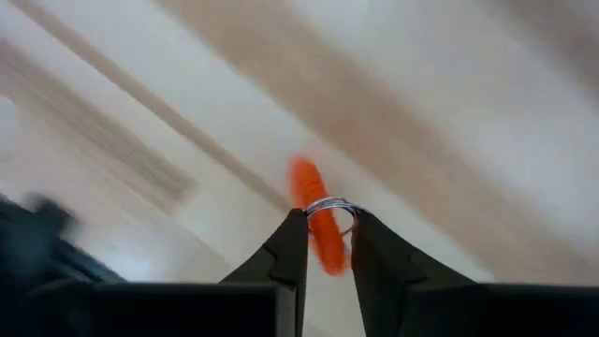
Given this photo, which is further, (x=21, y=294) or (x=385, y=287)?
(x=21, y=294)

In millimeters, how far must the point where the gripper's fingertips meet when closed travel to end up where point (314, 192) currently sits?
48

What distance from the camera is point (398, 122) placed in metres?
0.146

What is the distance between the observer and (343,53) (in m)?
0.140

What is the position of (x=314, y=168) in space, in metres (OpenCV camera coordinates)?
(0.008, -0.001, 0.155)

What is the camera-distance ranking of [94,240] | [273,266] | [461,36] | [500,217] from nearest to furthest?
1. [273,266]
2. [461,36]
3. [500,217]
4. [94,240]

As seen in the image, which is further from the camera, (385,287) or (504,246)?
(504,246)

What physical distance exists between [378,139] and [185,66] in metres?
0.100

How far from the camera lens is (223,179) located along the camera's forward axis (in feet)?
0.528

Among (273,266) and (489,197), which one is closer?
(273,266)

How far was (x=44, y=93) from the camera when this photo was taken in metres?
0.156

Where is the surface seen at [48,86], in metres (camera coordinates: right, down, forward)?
(-0.130, -0.043, 0.155)

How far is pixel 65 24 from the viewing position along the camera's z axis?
14.6cm

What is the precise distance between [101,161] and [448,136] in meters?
0.181

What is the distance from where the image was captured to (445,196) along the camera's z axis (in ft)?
0.505

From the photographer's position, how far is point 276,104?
0.148m

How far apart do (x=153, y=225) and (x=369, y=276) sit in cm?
13.7

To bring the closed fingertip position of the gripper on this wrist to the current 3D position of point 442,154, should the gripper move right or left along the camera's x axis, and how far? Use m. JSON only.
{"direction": "right", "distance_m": 0.059}

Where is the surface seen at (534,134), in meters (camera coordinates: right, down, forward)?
(0.111, -0.017, 0.142)

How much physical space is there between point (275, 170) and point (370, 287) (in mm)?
90

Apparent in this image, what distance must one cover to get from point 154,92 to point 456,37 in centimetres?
14.4

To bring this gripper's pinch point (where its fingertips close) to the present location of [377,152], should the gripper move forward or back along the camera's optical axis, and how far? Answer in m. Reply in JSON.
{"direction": "forward", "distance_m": 0.042}

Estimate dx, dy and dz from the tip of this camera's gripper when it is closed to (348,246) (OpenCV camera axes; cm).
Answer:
(1.5, 2.2, 5.1)

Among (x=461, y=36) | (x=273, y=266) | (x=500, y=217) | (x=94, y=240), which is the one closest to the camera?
(x=273, y=266)

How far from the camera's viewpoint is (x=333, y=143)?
0.496 feet

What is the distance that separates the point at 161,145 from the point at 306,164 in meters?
0.077

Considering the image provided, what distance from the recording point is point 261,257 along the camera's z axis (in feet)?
0.223
